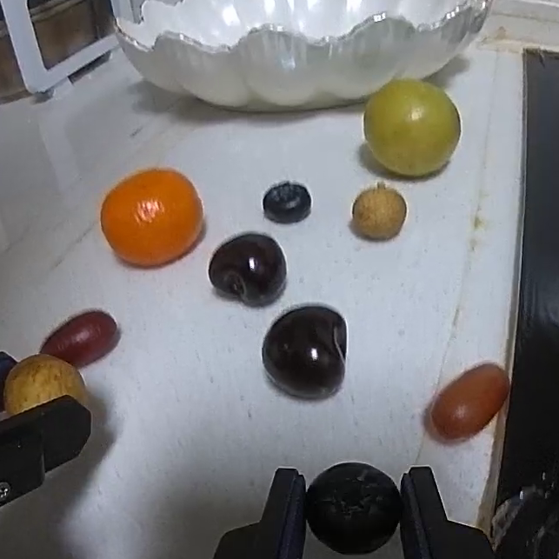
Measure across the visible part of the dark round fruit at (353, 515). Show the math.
Physical span ≈ 2.1 cm
Opposite edges: (353, 462), (353, 555)
Apparent span = 555 − 462 = 93 px
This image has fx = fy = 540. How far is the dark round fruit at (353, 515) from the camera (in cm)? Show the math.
Distance = focal length × physical span ÷ apparent span = 540 × 2.1 ÷ 93 = 12.2 cm
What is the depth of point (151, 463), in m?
0.16
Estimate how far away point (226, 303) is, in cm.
20.5
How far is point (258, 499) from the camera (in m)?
0.15
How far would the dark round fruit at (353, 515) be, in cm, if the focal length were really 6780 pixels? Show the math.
Distance = focal length × physical span ÷ apparent span = 6780 × 2.1 ÷ 93 = 153.1 cm
